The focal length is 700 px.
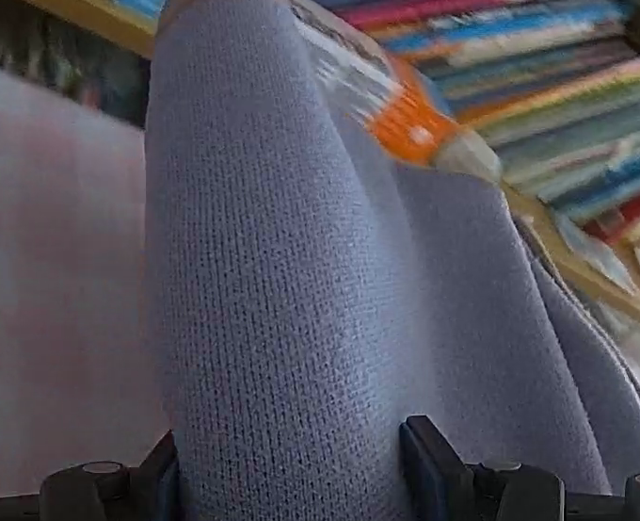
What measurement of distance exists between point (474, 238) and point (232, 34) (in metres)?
0.086

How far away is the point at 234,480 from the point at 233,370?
0.018 metres

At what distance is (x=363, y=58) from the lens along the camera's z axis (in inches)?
14.86

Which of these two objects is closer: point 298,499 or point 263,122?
point 298,499

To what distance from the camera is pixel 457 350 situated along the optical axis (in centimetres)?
16.8

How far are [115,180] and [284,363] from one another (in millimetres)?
182

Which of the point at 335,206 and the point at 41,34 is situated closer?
the point at 335,206

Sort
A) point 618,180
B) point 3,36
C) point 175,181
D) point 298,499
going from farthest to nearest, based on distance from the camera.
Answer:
point 618,180, point 3,36, point 175,181, point 298,499

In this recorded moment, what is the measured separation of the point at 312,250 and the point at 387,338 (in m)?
0.023

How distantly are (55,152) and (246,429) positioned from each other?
185 millimetres

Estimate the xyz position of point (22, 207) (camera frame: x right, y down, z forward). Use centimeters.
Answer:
(-10.2, -1.8, 22.7)

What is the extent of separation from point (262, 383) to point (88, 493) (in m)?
0.036

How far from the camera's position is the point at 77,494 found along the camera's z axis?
8.8 centimetres

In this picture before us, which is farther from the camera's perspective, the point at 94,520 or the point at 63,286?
the point at 63,286

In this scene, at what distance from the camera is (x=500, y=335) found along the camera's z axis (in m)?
0.175

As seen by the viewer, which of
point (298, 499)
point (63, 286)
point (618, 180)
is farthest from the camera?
point (618, 180)

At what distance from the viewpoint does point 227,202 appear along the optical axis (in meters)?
0.130

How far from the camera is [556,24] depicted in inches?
17.94

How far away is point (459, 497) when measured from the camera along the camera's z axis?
0.102 meters

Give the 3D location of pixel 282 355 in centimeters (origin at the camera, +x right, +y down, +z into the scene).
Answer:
(-0.6, 1.6, 11.7)

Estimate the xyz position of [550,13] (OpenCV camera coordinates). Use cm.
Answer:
(15.9, -17.0, 44.7)

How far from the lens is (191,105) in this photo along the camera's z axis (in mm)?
144

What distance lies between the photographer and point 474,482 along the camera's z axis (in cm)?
10.4
